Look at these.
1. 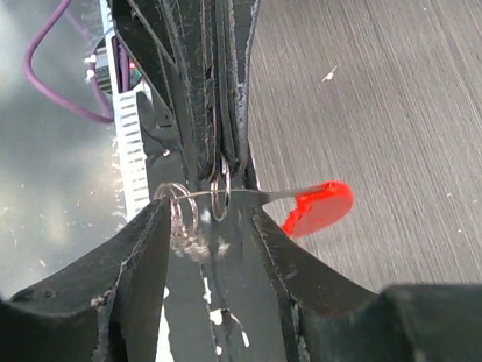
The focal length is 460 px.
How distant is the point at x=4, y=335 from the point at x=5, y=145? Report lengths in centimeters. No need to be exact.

about 55 centimeters

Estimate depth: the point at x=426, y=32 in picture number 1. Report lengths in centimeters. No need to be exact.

about 48 centimeters

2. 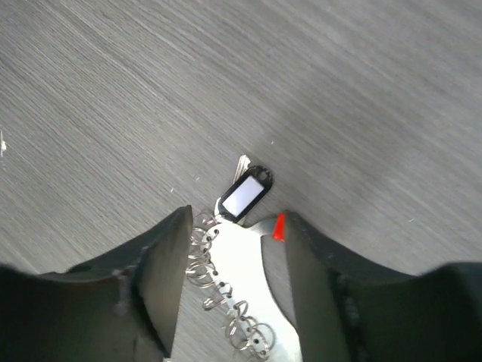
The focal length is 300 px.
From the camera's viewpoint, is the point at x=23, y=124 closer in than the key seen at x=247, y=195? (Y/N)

N

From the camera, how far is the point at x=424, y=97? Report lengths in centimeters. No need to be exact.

about 19 centimeters

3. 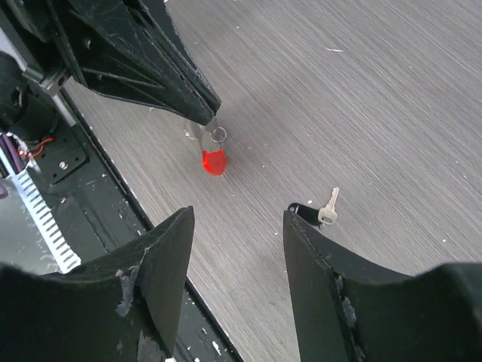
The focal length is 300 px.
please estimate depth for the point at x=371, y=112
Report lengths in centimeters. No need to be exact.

about 42 centimeters

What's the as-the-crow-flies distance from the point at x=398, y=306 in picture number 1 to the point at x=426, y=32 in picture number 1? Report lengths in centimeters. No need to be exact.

about 51 centimeters

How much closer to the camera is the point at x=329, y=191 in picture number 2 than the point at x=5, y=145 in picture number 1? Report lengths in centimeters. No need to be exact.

31 centimeters

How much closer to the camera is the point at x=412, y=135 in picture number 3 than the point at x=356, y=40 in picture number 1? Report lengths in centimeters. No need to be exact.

9 centimeters

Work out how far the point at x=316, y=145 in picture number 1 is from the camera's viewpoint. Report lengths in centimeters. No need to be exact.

about 47 centimeters

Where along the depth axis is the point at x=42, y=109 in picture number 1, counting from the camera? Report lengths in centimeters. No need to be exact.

about 52 centimeters

